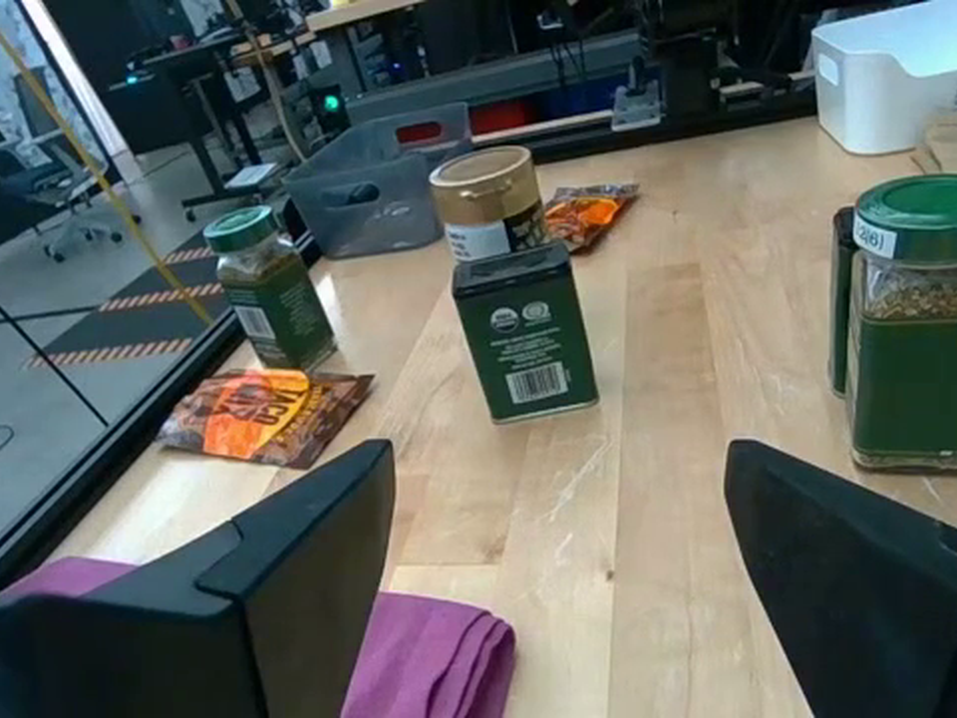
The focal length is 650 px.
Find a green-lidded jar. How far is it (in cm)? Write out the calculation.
Location: (264, 278)
Edges: (233, 307), (308, 275)
Apparent size = √((308 − 233)² + (307 − 275)²) = 82 px
True size ≈ 5.2 cm
Distance from the camera = focal length × true size / apparent size = 650 × 5.2 / 82 = 41.2 cm
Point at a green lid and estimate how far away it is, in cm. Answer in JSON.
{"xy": [934, 220], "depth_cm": 20.2}
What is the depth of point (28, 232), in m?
4.98
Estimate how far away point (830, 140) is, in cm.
56.6
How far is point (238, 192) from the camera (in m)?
4.49
